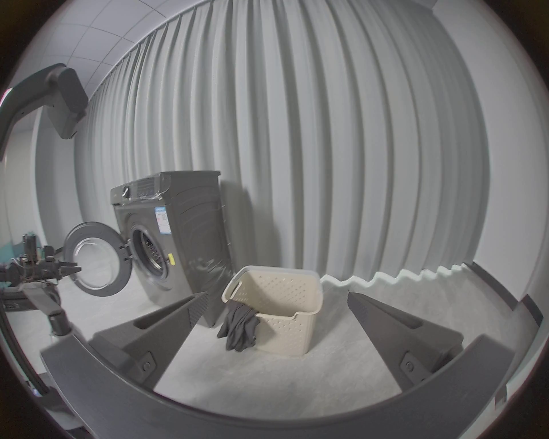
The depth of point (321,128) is 0.755 metres.
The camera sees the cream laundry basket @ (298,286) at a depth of 0.689 metres.
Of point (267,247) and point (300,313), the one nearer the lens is point (300,313).
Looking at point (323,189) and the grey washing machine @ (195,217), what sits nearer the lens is the grey washing machine @ (195,217).
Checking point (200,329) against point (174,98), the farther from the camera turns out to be point (174,98).
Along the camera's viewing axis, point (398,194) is 0.760 metres out.
